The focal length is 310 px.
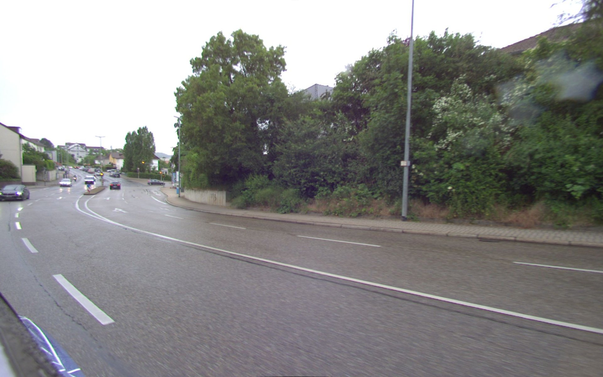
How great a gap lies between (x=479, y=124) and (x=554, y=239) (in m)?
5.47

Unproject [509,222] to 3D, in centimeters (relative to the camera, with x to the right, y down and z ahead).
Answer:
(717, 114, 1054)

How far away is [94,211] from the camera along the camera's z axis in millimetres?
23067

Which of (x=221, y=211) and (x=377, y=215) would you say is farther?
(x=221, y=211)

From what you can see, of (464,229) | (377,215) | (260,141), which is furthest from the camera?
(260,141)

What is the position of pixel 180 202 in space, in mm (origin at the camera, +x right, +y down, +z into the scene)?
(-13146, 1668, 35421)

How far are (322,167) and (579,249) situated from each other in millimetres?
11426

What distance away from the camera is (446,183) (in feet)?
39.5

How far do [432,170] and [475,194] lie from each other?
5.78 ft

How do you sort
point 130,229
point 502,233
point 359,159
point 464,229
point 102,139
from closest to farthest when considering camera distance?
point 502,233 → point 464,229 → point 130,229 → point 359,159 → point 102,139

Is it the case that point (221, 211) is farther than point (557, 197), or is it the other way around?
point (221, 211)

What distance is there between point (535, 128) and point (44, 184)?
9277cm

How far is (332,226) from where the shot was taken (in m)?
13.2

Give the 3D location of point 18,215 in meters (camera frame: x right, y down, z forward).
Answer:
(-16.41, 1.62, 18.48)

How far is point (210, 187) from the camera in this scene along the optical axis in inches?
1091

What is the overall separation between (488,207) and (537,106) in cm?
389

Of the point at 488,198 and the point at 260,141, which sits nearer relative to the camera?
the point at 488,198

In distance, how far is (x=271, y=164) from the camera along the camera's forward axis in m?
19.7

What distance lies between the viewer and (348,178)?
1782 cm

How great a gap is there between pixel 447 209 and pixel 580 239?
4250mm

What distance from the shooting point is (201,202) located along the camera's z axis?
29782 millimetres

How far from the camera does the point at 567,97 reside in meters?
10.8

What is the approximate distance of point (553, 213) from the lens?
32.8ft
